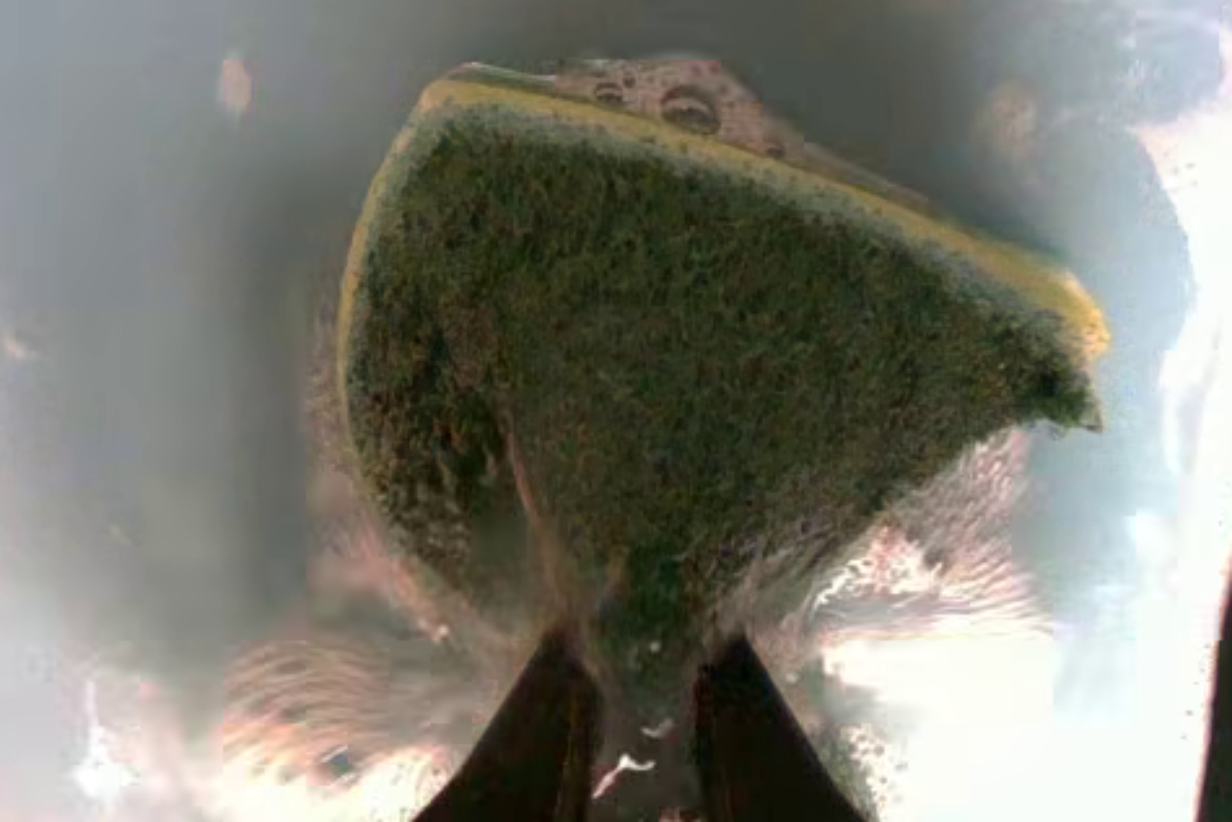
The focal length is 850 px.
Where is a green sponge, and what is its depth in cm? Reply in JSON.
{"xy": [680, 346], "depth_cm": 8.8}
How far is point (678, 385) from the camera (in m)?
0.088
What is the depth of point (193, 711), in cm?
10.4
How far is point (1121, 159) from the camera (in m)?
0.100
